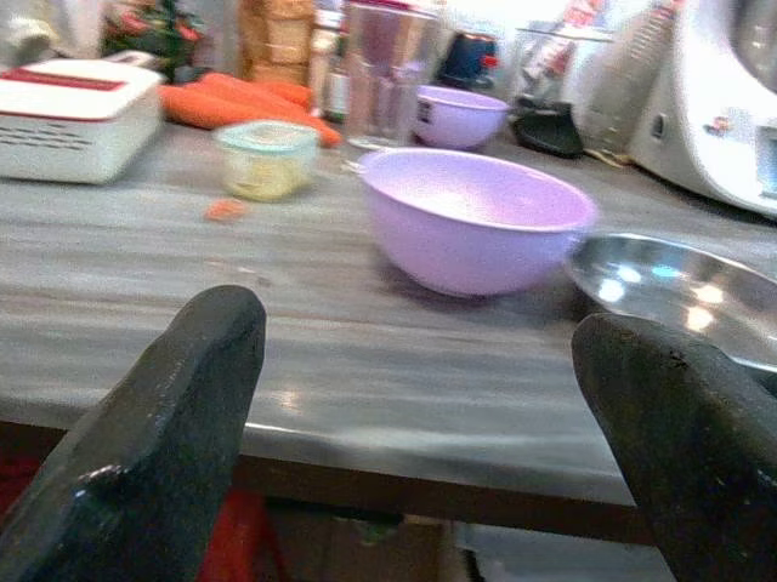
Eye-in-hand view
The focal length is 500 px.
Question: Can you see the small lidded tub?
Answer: Yep.

